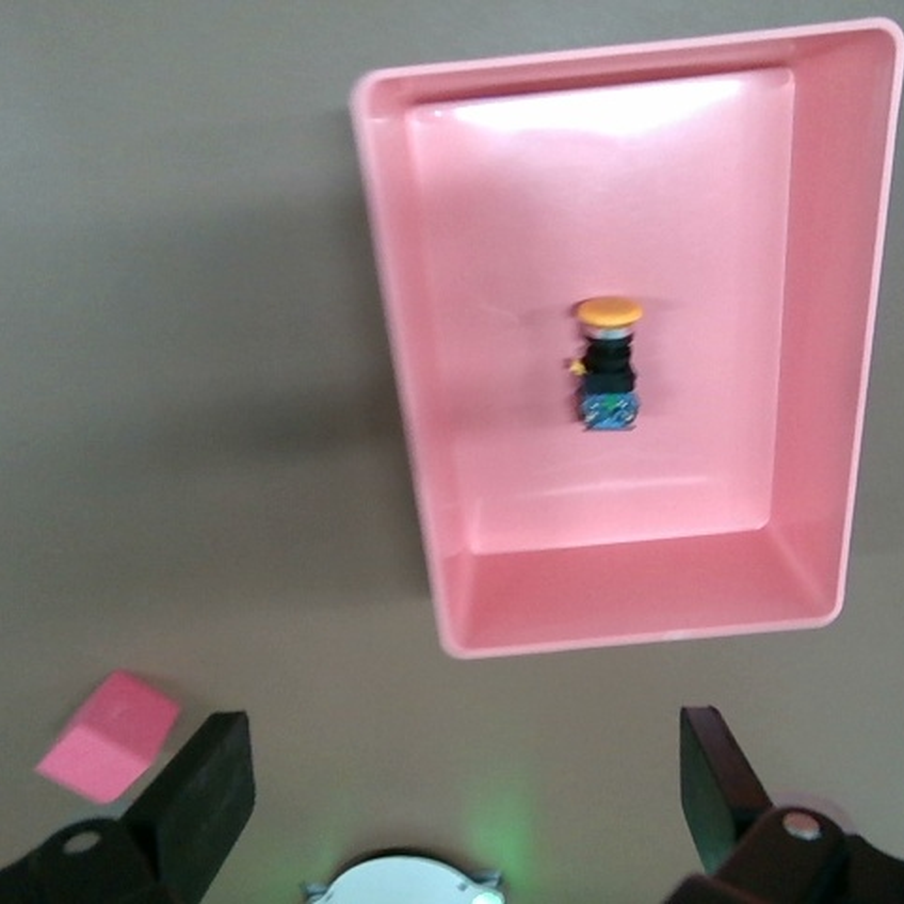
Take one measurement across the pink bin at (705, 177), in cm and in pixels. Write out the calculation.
Real size ≈ 24.6 cm
Opposite edges: (396, 369), (872, 320)
Apparent size = √((872 − 396)² + (369 − 320)²) = 479 px
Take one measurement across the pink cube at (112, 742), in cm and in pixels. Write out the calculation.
Real size ≈ 6.4 cm
Opposite edges: (76, 715), (147, 767)
Apparent size = √((147 − 76)² + (767 − 715)²) = 88 px
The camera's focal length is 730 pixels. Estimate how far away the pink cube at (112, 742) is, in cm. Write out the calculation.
Depth = focal length × real size ÷ apparent size = 730 × 6.4 ÷ 88 = 53.1 cm
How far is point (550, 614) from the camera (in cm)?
46.7
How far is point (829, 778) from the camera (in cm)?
63.1
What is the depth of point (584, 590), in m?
0.486
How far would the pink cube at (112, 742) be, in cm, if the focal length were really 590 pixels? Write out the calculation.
Depth = focal length × real size ÷ apparent size = 590 × 6.4 ÷ 88 = 42.9 cm
